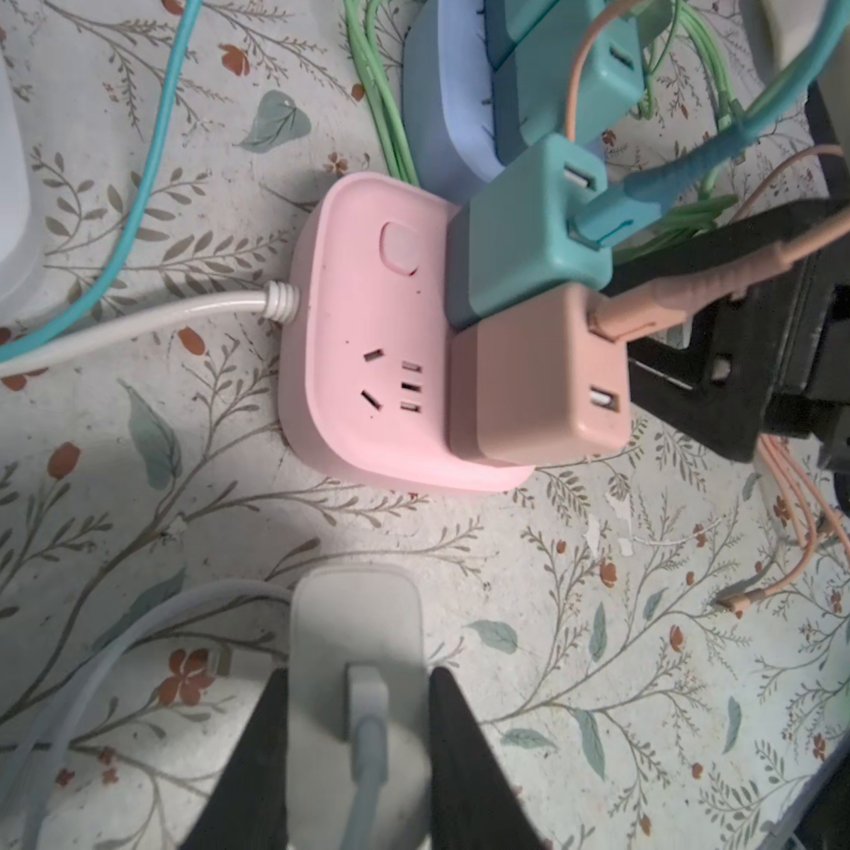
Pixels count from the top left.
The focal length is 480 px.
With the teal plug at (x=524, y=235) as the fixed target, is the salmon plug at (x=538, y=382) moved down or up in the image?
A) up B) down
Answer: A
If the gripper moved straight forward, would it pass the pink socket at (x=370, y=346) at a distance of at most 31 millimeters?
A) Yes B) No
Answer: B
Going by the image alone, is the pink socket at (x=370, y=346) on the right or the left of the teal plug at (x=524, y=235)?
A) left B) right
Answer: A
Along the horizontal axis, is the end effector left of the salmon plug at (x=538, y=382)?
A) Yes B) No
Answer: A
gripper goes 100 millimeters forward, fingertips short of the salmon plug at (x=538, y=382)?
A) No B) Yes
Answer: A
